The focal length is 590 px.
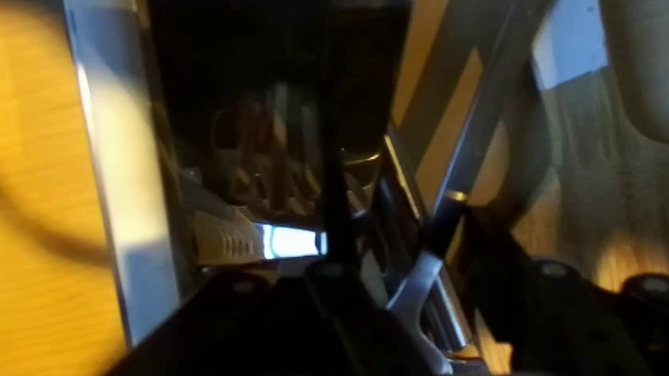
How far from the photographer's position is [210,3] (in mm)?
123

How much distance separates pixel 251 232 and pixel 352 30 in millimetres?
66

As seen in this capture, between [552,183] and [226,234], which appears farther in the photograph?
[552,183]

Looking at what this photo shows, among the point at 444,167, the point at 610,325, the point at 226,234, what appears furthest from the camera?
the point at 444,167

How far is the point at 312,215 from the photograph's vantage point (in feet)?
0.54

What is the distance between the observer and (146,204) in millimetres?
138

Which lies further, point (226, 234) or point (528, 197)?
point (528, 197)

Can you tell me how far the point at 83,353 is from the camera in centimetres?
18.9

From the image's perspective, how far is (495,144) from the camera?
0.19 m

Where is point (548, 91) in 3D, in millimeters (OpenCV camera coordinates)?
(63, -28, 178)

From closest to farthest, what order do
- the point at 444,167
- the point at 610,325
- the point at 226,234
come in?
the point at 610,325
the point at 226,234
the point at 444,167

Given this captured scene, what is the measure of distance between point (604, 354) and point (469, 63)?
0.338 ft

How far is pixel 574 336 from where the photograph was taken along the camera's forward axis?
0.327ft

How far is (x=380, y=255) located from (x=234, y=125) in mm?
64

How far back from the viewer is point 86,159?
170 mm

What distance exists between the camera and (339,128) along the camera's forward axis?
148mm

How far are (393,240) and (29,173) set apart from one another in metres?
0.11

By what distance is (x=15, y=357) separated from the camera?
18.6 centimetres

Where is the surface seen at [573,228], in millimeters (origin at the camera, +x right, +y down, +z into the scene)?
(76, 13, 194)

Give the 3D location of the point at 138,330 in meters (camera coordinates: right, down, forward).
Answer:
(-0.050, 0.036, 0.147)

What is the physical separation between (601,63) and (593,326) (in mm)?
100

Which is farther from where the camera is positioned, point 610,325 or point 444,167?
point 444,167

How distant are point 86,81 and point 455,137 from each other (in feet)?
0.35
